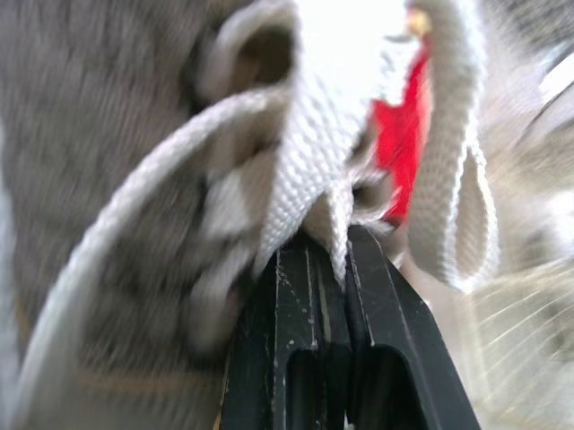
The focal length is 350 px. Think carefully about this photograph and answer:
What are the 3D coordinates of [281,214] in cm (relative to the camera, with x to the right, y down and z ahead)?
(-0.2, 0.0, 6.7)

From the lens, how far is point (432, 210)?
7.4 cm

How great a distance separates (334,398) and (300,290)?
19 millimetres

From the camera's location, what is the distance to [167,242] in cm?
8.2

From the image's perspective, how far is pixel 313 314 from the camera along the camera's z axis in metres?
0.06

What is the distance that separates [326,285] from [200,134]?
0.118 ft

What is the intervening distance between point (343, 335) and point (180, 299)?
4.2 cm

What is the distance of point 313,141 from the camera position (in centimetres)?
6.0

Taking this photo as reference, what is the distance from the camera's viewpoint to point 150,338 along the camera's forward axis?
82mm

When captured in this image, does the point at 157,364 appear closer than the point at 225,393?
No

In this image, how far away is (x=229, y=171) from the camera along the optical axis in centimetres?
7.6

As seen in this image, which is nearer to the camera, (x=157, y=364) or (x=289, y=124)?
(x=289, y=124)

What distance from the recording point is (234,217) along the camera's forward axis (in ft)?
0.25

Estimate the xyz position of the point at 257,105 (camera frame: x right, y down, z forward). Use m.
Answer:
(-0.006, -0.020, 0.066)

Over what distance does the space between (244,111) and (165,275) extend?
4.2cm

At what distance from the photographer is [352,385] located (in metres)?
0.06
